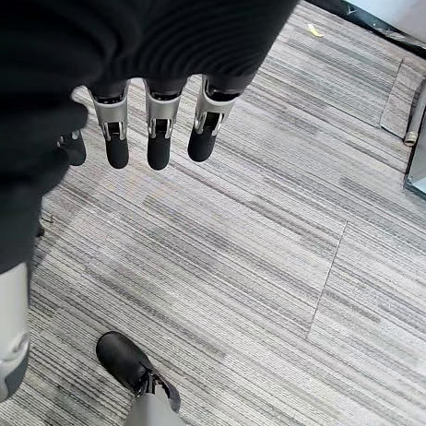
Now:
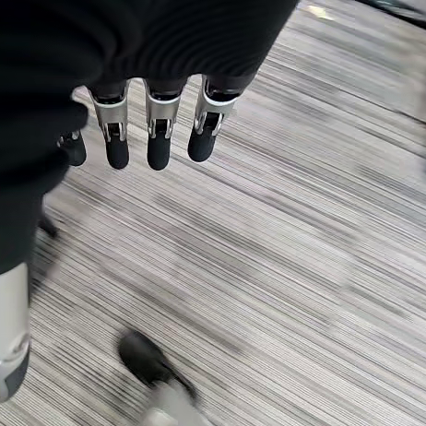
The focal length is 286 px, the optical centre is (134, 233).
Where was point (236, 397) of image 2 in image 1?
[216, 399]
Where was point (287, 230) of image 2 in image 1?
[271, 236]
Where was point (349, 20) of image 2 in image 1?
[338, 36]
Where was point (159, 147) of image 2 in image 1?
on the gripper
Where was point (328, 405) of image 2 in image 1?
[305, 407]
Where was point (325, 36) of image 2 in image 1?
[314, 50]
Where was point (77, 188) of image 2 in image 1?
[68, 188]
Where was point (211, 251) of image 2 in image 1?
[198, 254]
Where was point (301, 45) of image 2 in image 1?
[292, 58]
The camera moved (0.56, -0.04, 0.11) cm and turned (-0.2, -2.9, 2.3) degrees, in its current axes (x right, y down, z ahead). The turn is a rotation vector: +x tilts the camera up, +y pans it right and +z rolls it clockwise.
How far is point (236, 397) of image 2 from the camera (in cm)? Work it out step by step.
Same point in image 1: (216, 399)
Lens distortion: small
Corrected for the turn = (216, 399) rotated by (0.2, 2.9, -2.3) degrees = (238, 397)
Disparity in x = 238 - 236 = 2 px, too small to triangulate
Depth ≈ 53.5 cm
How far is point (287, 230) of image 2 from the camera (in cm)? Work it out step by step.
Same point in image 1: (271, 236)
Lens distortion: small
Corrected for the turn = (271, 236) rotated by (0.2, 2.9, -2.3) degrees = (289, 229)
Disparity in x = 289 - 287 = 2 px, too small to triangulate
Depth ≈ 63.3 cm
